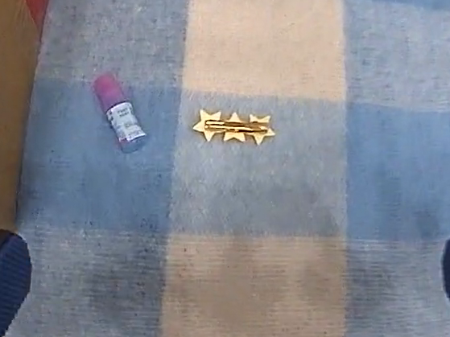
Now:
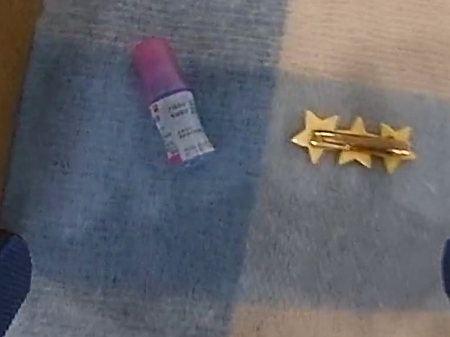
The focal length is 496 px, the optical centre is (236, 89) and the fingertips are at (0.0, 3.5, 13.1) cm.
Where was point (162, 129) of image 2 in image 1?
[114, 125]
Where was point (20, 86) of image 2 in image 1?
[27, 108]
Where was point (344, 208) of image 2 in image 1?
[231, 168]
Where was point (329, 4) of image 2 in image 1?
[212, 47]
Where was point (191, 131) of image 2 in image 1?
[132, 123]
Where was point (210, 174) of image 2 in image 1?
[145, 152]
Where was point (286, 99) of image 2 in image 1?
[188, 104]
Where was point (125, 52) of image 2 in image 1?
[90, 84]
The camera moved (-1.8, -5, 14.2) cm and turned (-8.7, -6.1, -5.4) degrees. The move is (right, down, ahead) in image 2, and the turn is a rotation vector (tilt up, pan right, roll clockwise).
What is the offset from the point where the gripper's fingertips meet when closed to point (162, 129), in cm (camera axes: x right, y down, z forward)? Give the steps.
Match in image 1: (114, 125)
Lens distortion: small
With the camera's turn undone = (114, 125) rotated by (8.7, 6.1, 5.4) degrees = (169, 41)
Disparity in y = 41 - 129 = -88 px
Pixels from centre = 41 - 89 = -48 px
Depth = (focal length * move down - pixels from centre * move ahead) / disparity = (496 * (-5) - (-48) * 14.2) / (-88) = (-2480 - (-681.6)) / (-88) = -1798.4 / (-88) = 20.4 cm
Right of the camera = (x - centre x) * depth / focal length = (162 - 236) * 20.4 / 496 = -3.0 cm
Down from the camera = (y - centre y) * depth / focal length = (129 - 89) * 20.4 / 496 = 1.6 cm
Offset = (right, down, depth) - fingertips = (-3.0, 1.6, 20.4) - (0.0, 3.5, 13.1) = (-3.0, -1.9, 7.3) cm
Between the fingers? no
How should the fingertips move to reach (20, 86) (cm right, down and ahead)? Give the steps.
Match in image 1: (27, 108)
Lens distortion: large, but it mostly cancels out here
With the camera's turn undone = (27, 108) rotated by (8.7, 6.1, 5.4) degrees = (88, 16)
Disparity in y = 16 - 86 = -70 px
Pixels from centre = 16 - 89 = -73 px
Depth = (focal length * move down - pixels from centre * move ahead) / disparity = (496 * (-5) - (-73) * 14.2) / (-70) = (-2480 - (-1036.6)) / (-70) = -1443.4 / (-70) = 20.6 cm
Right of the camera ~ -9.6 cm
Down from the camera ~ -0.1 cm
Offset = (right, down, depth) - fingertips = (-9.6, -0.1, 20.6) - (0.0, 3.5, 13.1) = (-9.6, -3.6, 7.5) cm
Between the fingers? no
